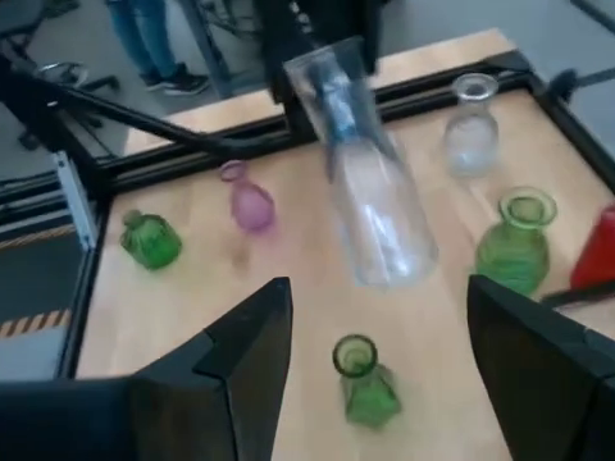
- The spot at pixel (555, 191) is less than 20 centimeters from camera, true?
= no
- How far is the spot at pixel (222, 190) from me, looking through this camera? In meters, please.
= 0.681
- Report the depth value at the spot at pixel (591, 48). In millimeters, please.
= 1940
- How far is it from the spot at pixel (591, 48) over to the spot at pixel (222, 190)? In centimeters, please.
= 215.0
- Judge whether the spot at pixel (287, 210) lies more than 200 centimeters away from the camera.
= no
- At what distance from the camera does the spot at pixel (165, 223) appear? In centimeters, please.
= 60.7
